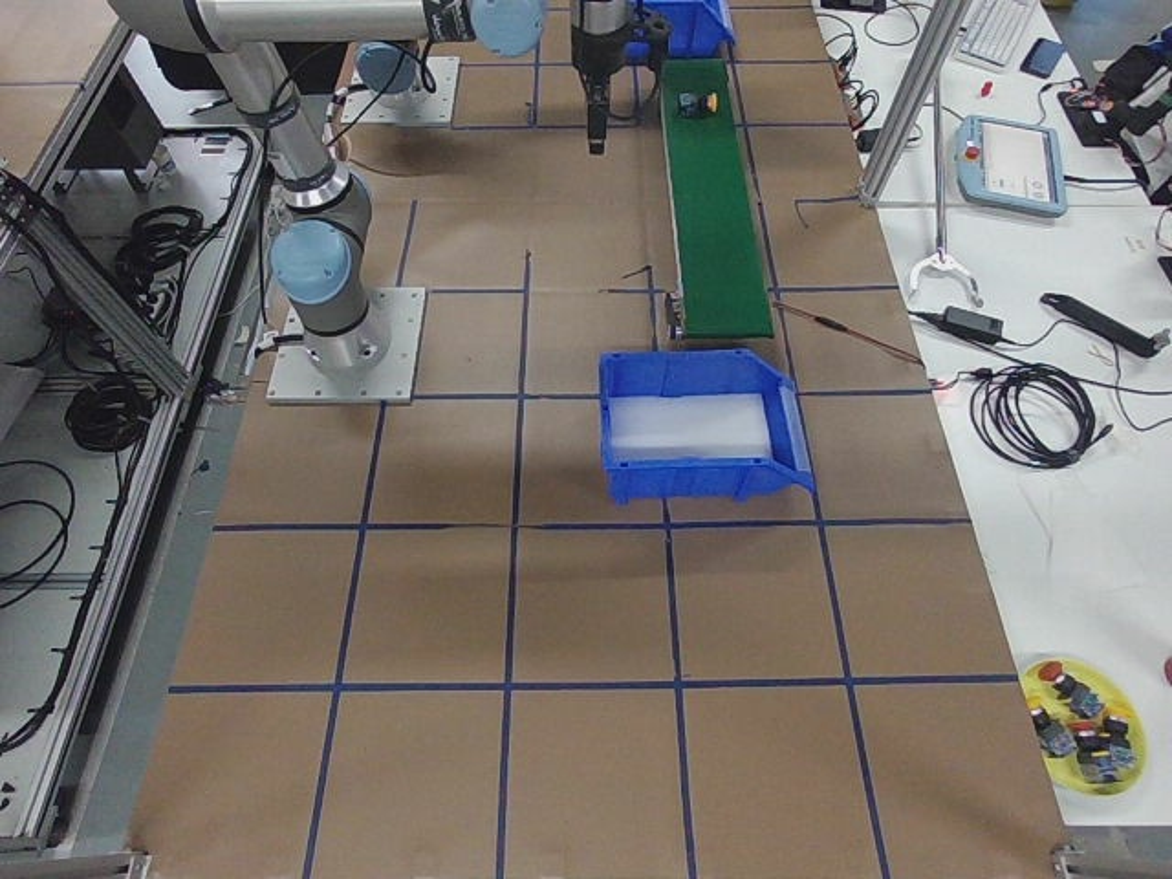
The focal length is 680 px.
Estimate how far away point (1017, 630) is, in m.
1.05
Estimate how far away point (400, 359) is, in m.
1.21
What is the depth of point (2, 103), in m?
1.55
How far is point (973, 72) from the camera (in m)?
1.76
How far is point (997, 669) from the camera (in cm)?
94.8
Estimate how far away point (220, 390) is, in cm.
215.2
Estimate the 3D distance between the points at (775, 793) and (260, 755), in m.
0.68
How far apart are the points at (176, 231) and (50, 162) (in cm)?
80.3
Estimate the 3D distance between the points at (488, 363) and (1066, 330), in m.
1.14
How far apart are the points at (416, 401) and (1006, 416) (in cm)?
106.2
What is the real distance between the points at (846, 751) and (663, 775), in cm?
24.6
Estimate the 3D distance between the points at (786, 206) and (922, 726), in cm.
99.6
